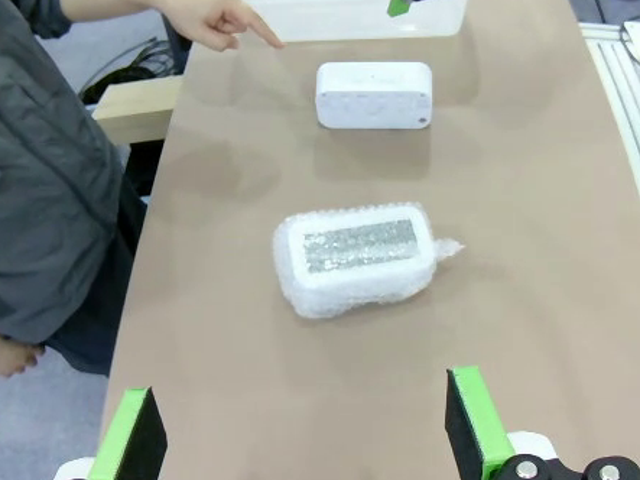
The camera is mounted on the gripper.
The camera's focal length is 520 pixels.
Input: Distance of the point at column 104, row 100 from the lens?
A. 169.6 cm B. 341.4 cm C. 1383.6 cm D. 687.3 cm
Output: A. 169.6 cm
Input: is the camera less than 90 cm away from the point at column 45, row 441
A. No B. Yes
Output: A. No
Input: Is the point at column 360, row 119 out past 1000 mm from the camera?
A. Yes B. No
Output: B. No
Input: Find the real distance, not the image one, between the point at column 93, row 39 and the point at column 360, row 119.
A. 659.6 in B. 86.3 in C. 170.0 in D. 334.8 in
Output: B. 86.3 in
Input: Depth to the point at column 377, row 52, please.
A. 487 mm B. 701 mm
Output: B. 701 mm
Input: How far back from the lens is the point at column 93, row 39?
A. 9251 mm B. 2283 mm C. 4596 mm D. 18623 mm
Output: B. 2283 mm
